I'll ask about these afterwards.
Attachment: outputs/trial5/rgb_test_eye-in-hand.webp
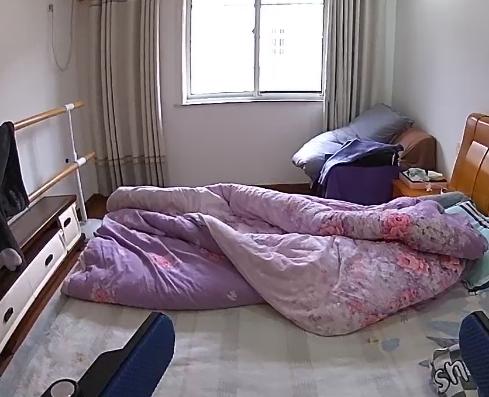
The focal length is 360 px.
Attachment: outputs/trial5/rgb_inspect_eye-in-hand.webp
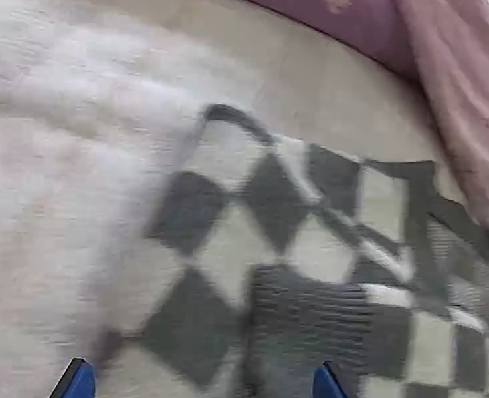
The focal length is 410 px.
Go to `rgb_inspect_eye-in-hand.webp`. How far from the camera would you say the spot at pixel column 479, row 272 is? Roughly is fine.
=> Looks like 1 ft.
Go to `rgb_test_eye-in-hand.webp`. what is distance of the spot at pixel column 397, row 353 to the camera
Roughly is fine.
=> It's roughly 3 ft from the lens.
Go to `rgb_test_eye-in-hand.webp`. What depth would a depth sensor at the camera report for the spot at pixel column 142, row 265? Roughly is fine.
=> It's roughly 4 ft from the lens.
